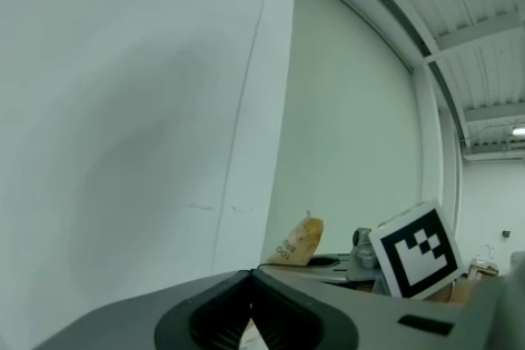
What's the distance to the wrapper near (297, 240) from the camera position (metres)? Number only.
0.156
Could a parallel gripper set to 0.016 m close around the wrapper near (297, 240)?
No
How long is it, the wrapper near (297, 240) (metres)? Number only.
0.058
